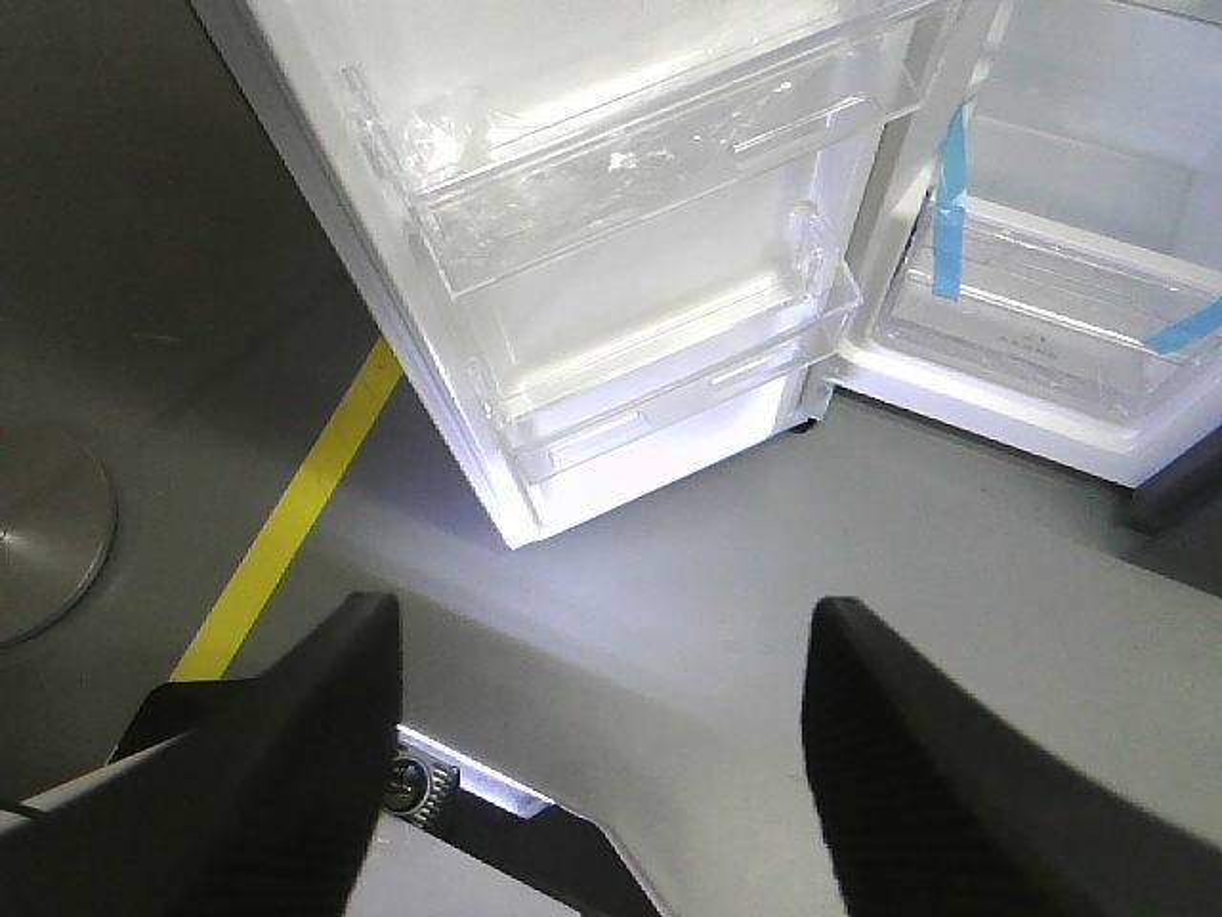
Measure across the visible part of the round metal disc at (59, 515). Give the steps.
Physical size ~ 24.8 cm
Edges: (59, 426), (59, 621)
Size in the image = 621 - 426 = 195 px
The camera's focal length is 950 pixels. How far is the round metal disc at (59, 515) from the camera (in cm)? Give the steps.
Depth = focal length * physical size / size in the image = 950 * 24.8 / 195 = 120.8 cm
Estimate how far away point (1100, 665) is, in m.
1.036
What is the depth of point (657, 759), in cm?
102.2
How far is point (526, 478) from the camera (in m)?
0.859
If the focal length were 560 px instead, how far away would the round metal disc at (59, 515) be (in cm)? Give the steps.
Depth = focal length * physical size / size in the image = 560 * 24.8 / 195 = 71.2 cm
